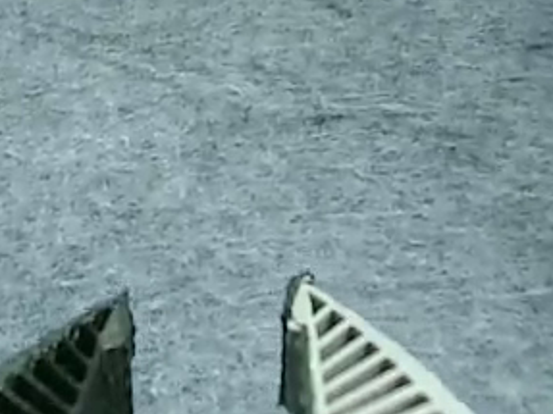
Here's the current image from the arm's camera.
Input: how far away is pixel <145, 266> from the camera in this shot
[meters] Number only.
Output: 0.203
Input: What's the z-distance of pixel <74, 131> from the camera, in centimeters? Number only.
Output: 22.0
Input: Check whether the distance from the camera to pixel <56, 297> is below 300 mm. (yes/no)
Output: yes
